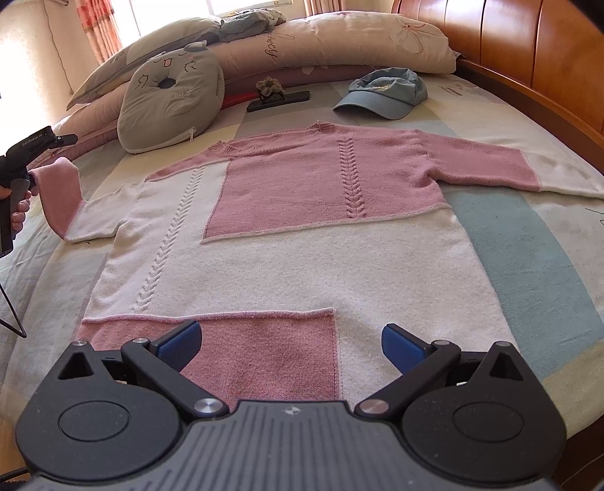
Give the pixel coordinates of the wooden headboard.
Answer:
(529, 57)

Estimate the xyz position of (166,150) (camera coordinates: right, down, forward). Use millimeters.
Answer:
(-292, -256, 575)

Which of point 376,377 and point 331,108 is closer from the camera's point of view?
point 376,377

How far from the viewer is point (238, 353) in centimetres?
21.2

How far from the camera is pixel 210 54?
1.911ft

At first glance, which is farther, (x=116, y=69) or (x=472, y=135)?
(x=116, y=69)

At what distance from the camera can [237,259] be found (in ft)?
0.927

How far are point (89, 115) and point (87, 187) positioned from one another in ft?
1.410

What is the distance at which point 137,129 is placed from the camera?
57.8 cm

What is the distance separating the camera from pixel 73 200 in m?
0.422

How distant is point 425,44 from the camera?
597 millimetres

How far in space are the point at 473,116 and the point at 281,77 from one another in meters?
0.552

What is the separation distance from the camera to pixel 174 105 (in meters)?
0.560

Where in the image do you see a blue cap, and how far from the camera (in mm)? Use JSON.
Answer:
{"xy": [385, 94], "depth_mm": 485}

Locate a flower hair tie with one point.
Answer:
[269,87]

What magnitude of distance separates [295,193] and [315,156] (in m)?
0.092

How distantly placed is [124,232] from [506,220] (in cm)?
49.2

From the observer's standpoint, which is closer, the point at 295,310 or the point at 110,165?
the point at 295,310

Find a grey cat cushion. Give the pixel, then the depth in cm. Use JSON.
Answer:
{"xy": [170, 98], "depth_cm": 57.0}

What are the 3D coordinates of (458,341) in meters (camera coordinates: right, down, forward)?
(0.128, 0.062, 0.183)

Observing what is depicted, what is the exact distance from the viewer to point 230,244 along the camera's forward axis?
0.982 feet
